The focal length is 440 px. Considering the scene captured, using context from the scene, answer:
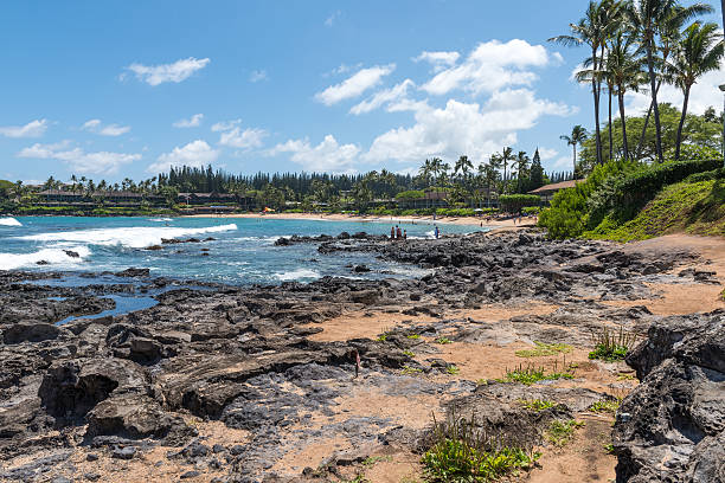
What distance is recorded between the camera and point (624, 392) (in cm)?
706

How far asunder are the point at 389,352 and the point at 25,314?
13.4 meters

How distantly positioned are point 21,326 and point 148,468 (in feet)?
29.2

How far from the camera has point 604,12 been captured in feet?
129

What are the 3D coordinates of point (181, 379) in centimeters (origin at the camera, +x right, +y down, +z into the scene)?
(-344, 263, 846)

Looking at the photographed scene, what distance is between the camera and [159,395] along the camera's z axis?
7.58 m

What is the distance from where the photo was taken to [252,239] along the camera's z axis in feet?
189

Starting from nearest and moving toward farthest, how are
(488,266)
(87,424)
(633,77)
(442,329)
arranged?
1. (87,424)
2. (442,329)
3. (488,266)
4. (633,77)

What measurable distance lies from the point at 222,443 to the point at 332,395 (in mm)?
2106

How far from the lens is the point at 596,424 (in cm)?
598

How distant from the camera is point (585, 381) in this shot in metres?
7.71

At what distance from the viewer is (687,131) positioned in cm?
5875

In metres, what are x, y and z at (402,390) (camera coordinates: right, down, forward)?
(0.72, 2.70, 8.07)

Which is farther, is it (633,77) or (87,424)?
(633,77)

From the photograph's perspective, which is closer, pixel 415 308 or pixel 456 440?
pixel 456 440

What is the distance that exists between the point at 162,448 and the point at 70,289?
19.0 metres

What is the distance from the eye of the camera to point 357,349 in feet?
32.4

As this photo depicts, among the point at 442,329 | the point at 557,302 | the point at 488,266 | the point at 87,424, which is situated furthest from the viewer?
the point at 488,266

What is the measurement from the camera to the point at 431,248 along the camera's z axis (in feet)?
132

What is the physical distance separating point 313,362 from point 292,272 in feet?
65.6

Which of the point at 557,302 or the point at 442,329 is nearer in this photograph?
the point at 442,329

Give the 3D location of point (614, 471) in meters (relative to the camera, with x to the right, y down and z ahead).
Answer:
(2.75, 2.52, 4.86)

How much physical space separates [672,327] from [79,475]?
800 centimetres
